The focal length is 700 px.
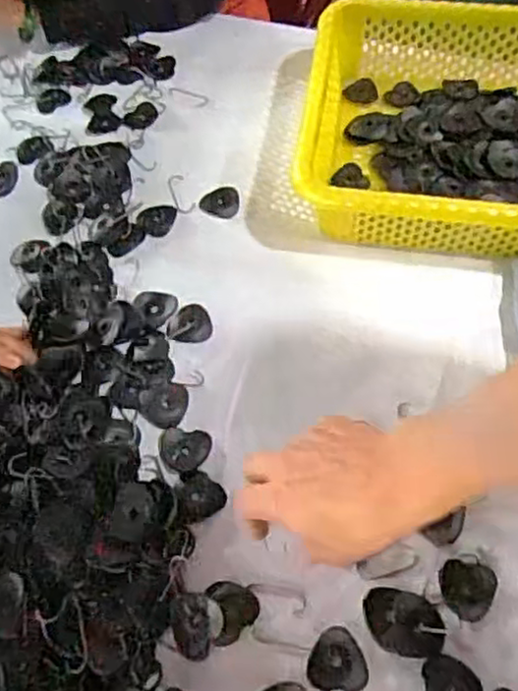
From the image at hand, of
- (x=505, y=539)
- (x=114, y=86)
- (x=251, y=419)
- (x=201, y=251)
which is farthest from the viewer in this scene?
(x=114, y=86)

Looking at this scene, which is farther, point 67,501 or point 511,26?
point 511,26

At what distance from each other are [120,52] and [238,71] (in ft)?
0.432

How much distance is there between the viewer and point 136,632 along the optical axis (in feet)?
1.505

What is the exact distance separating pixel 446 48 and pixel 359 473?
1.543 ft

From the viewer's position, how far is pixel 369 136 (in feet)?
2.130

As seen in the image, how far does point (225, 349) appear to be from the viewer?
1.836 ft

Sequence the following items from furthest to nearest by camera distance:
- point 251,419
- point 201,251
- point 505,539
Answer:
point 201,251
point 251,419
point 505,539

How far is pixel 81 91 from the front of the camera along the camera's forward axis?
70.4 centimetres

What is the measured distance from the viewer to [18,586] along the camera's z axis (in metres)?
0.458

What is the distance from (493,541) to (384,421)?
4.16 inches

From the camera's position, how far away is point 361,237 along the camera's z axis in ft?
1.919

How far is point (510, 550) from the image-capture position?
0.482 meters

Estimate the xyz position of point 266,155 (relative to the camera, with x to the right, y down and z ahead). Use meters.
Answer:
(0.008, -0.183, 0.653)

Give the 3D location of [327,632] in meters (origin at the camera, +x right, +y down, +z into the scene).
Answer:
(0.043, 0.177, 0.463)

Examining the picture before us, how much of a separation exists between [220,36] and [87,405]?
17.65 inches

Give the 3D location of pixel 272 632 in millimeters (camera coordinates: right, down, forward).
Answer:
(8, 178, 467)

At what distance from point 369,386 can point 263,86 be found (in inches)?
13.80

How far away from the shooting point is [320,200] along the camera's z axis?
20.80 inches

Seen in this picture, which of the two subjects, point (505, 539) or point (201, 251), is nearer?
point (505, 539)

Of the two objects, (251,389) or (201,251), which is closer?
(251,389)

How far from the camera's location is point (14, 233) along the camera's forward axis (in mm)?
629

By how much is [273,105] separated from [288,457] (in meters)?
0.419
